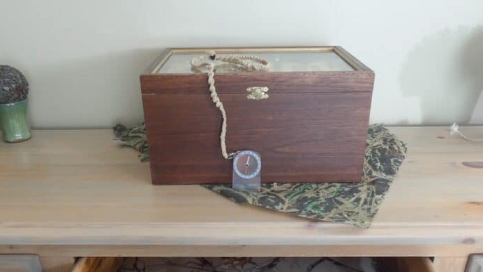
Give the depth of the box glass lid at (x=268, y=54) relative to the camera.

Approximately 41.4 inches

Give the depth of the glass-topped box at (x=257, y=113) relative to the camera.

Approximately 34.2 inches

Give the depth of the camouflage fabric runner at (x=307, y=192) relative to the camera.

Approximately 35.2 inches

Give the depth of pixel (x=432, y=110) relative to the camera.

Approximately 47.1 inches

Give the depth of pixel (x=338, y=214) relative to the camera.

Approximately 32.9 inches

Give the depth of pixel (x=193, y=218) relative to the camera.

Approximately 33.0 inches

